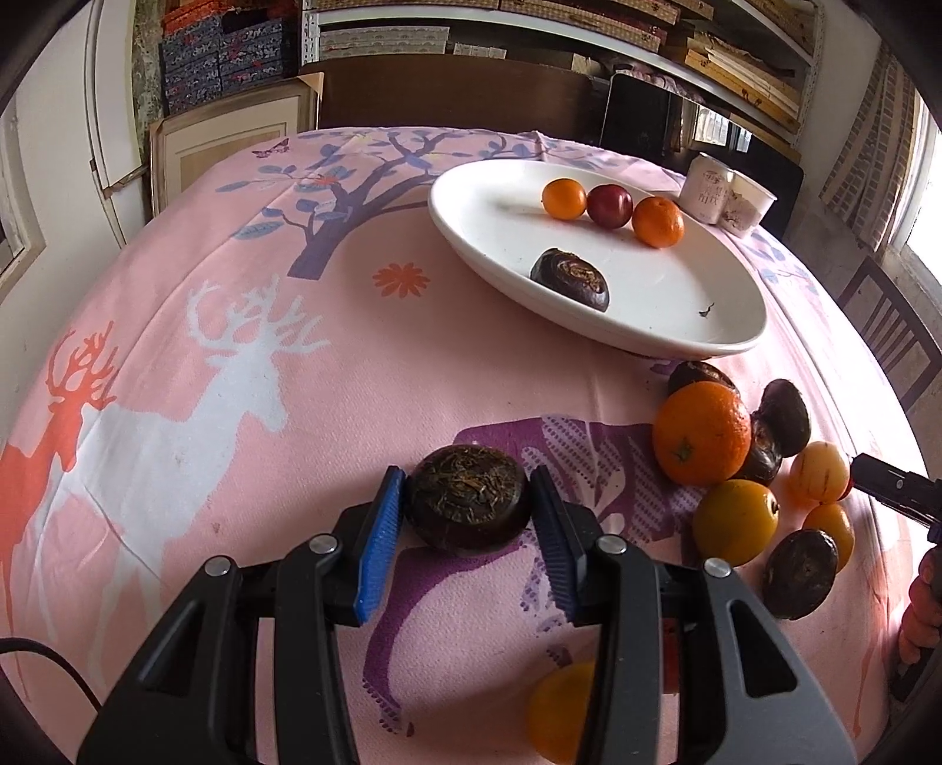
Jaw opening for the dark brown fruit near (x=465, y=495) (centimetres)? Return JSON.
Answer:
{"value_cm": 3.9}
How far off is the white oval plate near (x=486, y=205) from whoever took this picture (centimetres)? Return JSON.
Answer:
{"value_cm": 25.2}
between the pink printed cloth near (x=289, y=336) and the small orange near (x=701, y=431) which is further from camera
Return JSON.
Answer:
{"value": "pink printed cloth"}
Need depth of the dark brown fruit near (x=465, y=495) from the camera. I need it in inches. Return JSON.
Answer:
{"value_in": 4.1}
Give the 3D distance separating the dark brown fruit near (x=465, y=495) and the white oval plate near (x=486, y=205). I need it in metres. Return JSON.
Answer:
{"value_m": 0.226}
